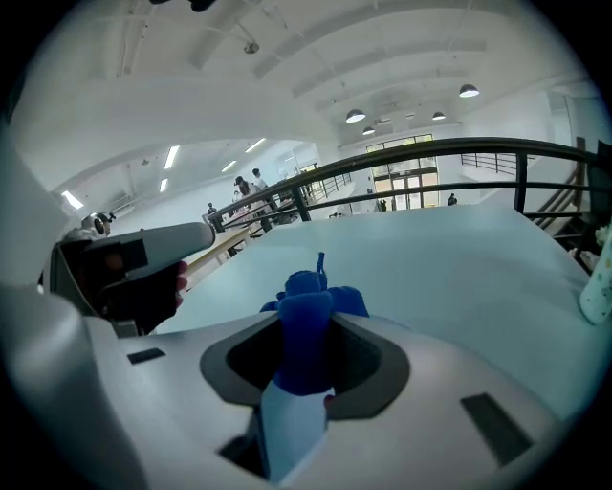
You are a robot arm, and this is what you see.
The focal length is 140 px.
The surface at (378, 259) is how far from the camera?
around 33.4 cm
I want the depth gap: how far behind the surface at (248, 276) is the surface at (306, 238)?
around 14.3 cm
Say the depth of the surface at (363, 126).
around 503.1 cm
